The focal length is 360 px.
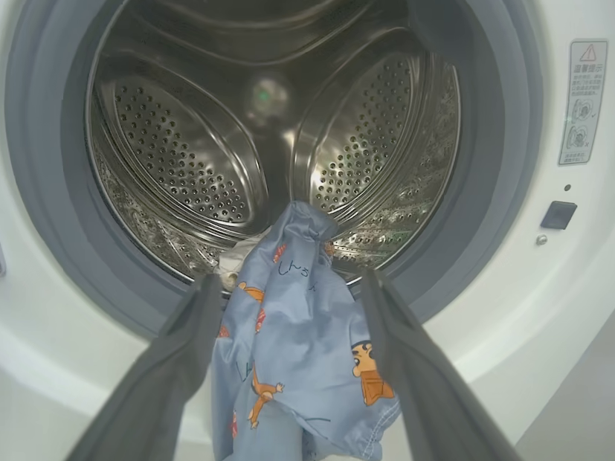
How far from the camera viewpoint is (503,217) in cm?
27.7

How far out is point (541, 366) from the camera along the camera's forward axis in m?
0.35

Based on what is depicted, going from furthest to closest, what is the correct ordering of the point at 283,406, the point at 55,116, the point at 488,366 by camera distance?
1. the point at 488,366
2. the point at 283,406
3. the point at 55,116

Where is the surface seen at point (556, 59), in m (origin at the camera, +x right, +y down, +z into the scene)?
(0.156, -0.108, 0.230)

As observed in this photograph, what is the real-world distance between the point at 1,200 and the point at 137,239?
0.13m

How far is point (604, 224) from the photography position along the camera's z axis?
0.919ft

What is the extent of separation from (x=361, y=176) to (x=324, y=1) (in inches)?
10.64

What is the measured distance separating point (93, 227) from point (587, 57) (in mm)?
349

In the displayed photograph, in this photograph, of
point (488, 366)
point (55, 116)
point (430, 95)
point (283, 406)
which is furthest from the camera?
point (430, 95)

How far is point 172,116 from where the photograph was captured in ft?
1.83

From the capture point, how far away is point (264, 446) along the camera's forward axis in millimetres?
270

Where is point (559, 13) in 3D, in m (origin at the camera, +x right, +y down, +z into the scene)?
(0.150, -0.130, 0.216)

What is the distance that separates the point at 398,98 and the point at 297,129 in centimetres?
17.1

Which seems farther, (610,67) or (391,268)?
(391,268)

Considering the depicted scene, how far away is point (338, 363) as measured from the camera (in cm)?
27.0

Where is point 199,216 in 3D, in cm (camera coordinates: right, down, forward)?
(-18.8, -2.3, 63.0)

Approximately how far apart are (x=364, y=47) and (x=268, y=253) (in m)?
0.36

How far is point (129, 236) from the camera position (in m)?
0.33

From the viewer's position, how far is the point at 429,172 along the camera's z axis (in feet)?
1.85

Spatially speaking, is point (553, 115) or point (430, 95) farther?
point (430, 95)

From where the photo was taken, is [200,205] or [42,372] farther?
[200,205]

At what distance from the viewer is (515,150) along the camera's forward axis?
254 millimetres

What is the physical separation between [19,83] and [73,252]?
0.11 m
